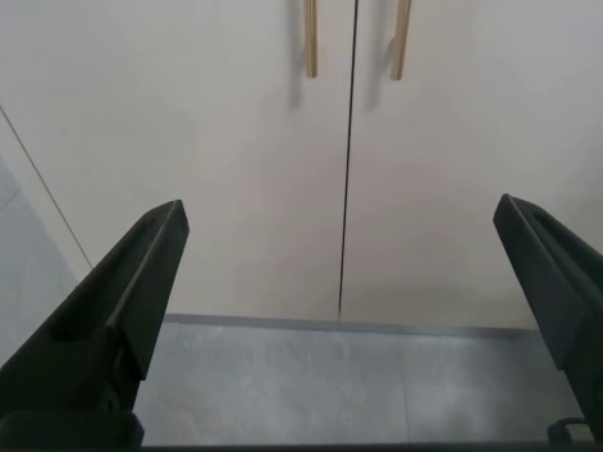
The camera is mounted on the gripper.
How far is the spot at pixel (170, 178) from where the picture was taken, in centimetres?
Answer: The spot at pixel (170, 178) sits about 51.9 cm away.
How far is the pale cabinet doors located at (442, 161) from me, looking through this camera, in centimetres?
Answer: It's 48.3 cm away.
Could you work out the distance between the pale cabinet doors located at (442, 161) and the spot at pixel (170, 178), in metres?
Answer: Best guess: 0.327 m.
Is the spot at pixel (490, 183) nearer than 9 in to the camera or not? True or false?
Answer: False.
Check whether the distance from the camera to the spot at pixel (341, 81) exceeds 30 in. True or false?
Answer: False.
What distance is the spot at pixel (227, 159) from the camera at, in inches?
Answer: About 19.5 in from the camera.
